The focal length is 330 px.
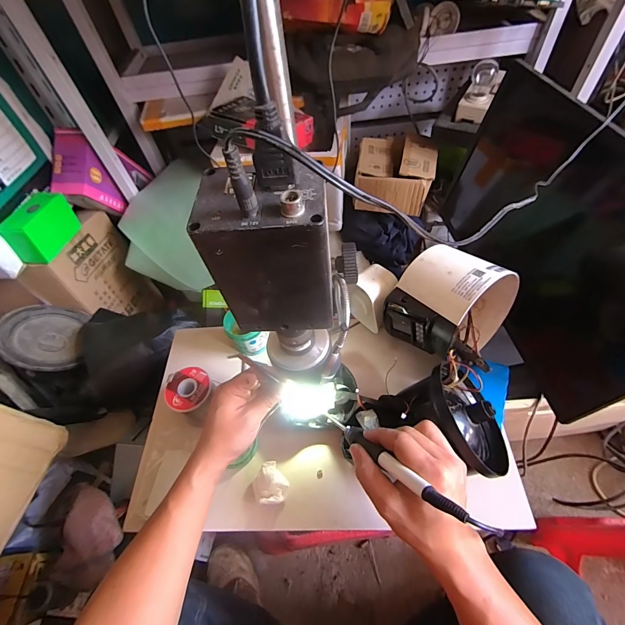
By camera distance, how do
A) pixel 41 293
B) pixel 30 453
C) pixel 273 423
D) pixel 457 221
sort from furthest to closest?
pixel 457 221
pixel 41 293
pixel 30 453
pixel 273 423

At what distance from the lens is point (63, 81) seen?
2.268 feet

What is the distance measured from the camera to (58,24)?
0.761m

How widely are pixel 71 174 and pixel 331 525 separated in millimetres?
957

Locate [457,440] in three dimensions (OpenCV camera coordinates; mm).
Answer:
(148, 131, 335)

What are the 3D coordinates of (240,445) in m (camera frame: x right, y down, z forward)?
(-0.082, 0.152, 0.375)

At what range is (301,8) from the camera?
74.4 cm

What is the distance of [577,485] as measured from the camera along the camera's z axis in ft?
2.533

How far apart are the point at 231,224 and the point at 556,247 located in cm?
118.9

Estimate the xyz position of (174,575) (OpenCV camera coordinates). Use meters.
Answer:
(-0.141, 0.268, 0.335)

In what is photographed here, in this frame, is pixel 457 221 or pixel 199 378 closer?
pixel 199 378

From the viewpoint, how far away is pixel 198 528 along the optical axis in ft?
1.196

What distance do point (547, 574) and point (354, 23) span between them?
3.416 ft

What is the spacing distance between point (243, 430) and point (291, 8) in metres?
0.896

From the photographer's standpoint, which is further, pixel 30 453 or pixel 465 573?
pixel 30 453

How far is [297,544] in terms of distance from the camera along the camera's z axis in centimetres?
65.2

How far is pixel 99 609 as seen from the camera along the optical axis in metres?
0.305

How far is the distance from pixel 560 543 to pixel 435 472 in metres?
0.605

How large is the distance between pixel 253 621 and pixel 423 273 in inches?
24.54

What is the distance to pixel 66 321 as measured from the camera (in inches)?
33.23

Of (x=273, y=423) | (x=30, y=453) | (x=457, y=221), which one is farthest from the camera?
(x=457, y=221)

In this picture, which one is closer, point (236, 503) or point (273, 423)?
point (236, 503)

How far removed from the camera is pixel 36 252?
75.5 cm
